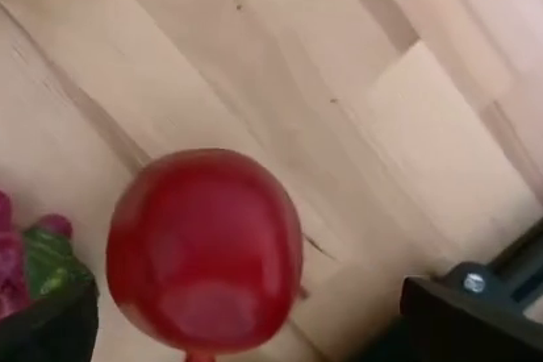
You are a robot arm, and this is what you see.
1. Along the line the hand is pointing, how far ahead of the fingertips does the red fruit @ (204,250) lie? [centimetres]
about 3 centimetres
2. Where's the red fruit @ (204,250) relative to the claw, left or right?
left
